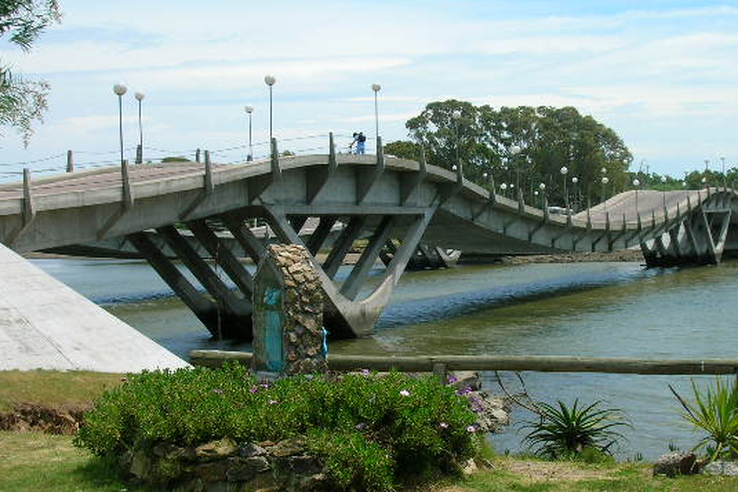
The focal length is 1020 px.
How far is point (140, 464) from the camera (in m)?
10.148
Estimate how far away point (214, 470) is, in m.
9.750
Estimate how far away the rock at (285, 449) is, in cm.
967.2
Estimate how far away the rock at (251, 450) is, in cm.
969.5
